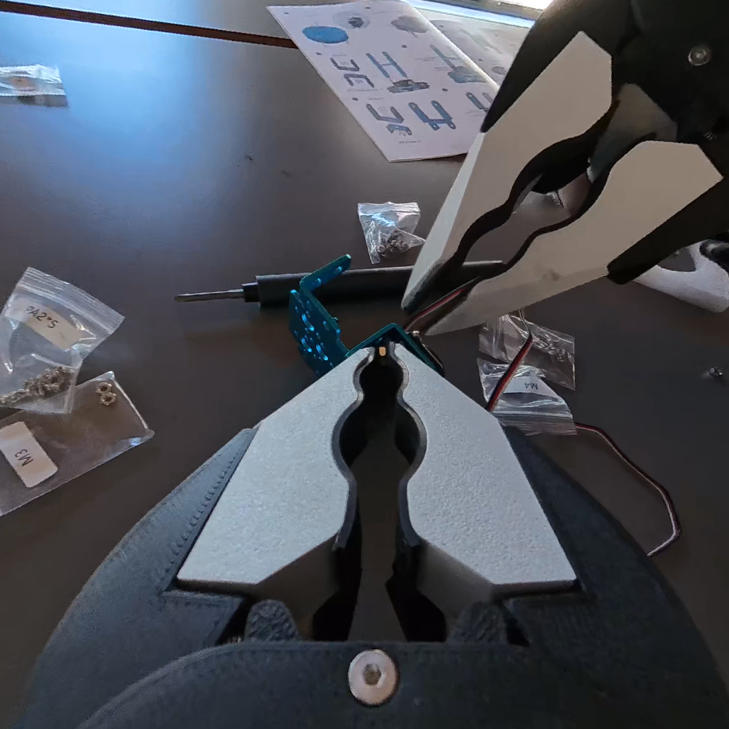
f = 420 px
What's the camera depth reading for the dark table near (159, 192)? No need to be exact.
I'd estimate 10 inches.

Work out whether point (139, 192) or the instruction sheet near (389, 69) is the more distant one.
Probably the instruction sheet near (389, 69).

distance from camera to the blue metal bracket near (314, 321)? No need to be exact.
I'd say 6 inches.

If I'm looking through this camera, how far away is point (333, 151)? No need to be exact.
Its depth is about 13 inches.

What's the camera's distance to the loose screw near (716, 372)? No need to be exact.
I'd say 10 inches.

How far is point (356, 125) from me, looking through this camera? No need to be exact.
Somewhere near 14 inches.

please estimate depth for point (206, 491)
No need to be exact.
It's roughly 3 inches from the lens.

